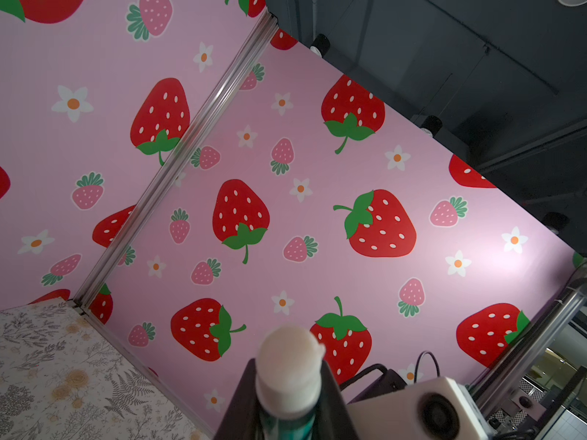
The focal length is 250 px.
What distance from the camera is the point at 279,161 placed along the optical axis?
2.220 feet

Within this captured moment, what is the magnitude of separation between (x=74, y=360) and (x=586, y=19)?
3177 mm

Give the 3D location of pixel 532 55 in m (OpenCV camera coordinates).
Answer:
(1.983, -1.276, 2.062)

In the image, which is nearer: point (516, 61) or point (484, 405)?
point (484, 405)

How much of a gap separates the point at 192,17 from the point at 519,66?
2.883 meters

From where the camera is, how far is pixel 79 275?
26.48 inches

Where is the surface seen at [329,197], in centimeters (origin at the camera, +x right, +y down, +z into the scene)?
(9.6, -5.3, 65.3)

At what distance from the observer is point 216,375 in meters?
0.671

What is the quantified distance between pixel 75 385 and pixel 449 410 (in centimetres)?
70.1

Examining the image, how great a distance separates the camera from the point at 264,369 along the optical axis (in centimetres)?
6.2

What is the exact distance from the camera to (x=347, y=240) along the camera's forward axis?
642mm

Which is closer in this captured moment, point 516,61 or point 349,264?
point 349,264

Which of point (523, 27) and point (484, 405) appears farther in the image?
point (523, 27)

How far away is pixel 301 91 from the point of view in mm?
679

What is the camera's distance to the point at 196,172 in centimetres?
70.7

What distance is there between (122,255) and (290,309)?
0.510m

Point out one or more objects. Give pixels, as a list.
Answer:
- glue stick (287, 372)

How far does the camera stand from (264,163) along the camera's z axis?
0.682 metres
